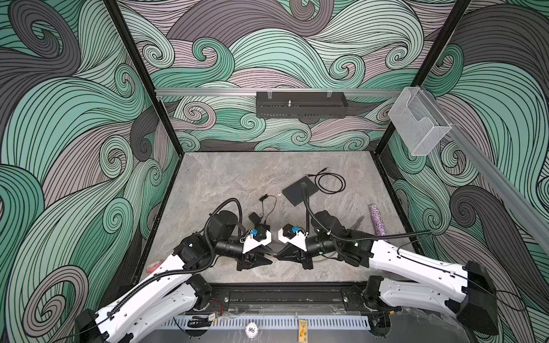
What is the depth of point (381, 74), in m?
0.942
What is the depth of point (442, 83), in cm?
83.4
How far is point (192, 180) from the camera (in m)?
1.113
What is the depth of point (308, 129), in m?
1.189
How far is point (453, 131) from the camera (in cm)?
74.5
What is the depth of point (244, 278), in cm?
80.0
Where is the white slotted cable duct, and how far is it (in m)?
(354, 321), 0.712 m
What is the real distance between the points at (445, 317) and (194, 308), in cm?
83.7
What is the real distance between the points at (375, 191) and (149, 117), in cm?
117.3
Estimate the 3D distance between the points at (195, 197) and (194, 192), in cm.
3.6
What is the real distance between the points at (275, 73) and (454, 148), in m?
0.768
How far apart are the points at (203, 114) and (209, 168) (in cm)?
29.4
